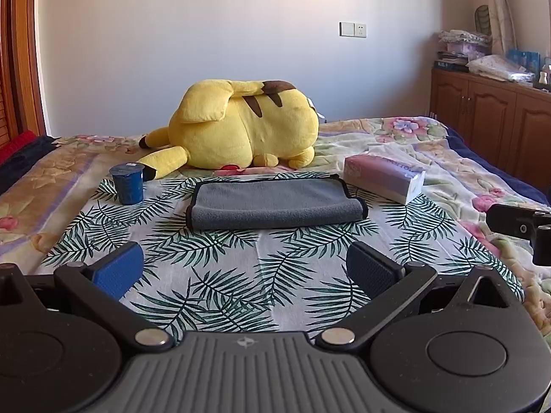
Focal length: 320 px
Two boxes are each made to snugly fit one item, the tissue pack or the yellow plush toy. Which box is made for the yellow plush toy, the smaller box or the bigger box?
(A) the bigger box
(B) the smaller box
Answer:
(A) the bigger box
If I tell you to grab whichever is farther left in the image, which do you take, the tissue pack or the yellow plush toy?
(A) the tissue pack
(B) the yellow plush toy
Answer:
(B) the yellow plush toy
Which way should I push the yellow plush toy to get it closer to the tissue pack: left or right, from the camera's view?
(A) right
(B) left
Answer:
(A) right
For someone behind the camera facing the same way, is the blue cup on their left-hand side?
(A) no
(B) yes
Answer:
(B) yes
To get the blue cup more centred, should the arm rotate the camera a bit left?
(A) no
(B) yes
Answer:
(B) yes
